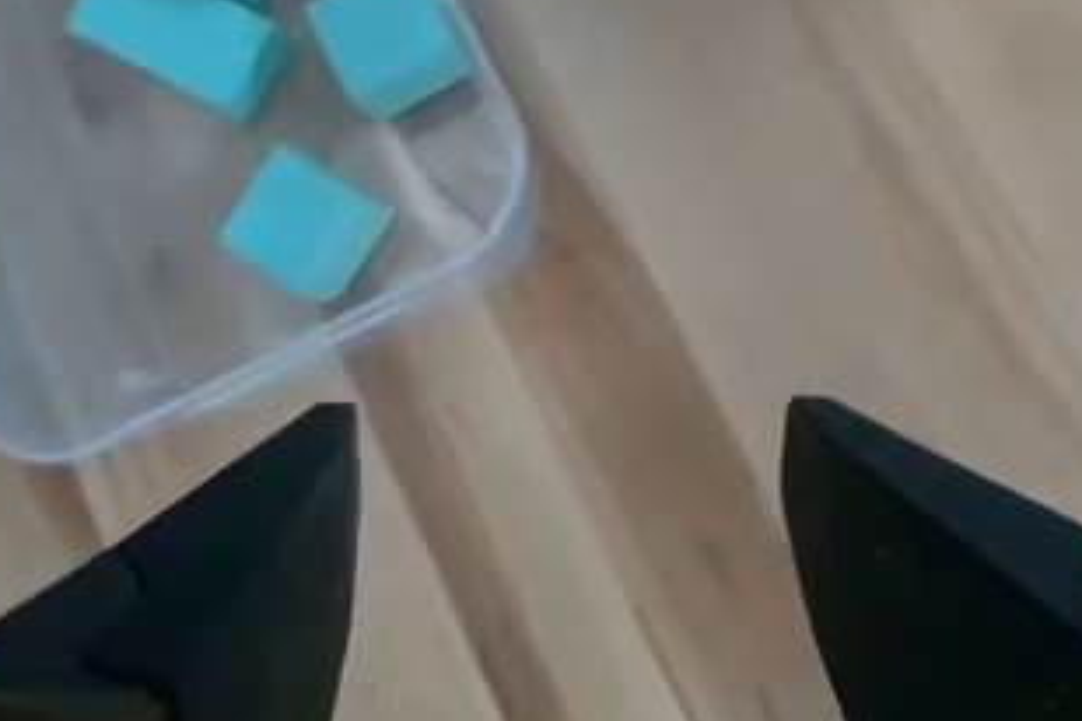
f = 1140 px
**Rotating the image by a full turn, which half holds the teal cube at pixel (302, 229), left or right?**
Left.

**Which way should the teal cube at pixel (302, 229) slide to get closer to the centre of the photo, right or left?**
Right.

